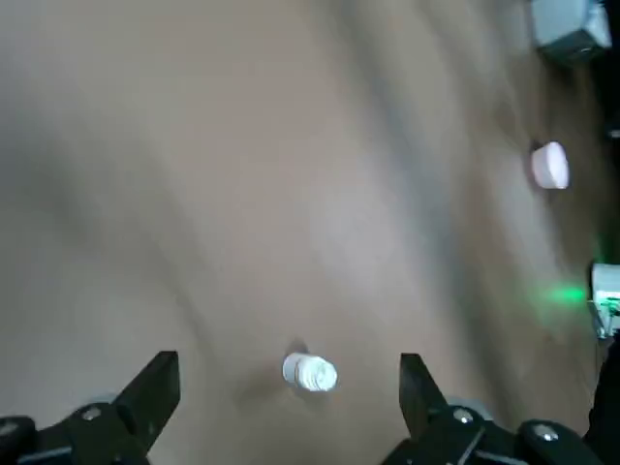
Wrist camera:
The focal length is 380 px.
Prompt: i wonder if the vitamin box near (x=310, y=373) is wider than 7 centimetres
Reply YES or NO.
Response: NO

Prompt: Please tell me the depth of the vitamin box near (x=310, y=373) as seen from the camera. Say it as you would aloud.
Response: thirty-seven centimetres

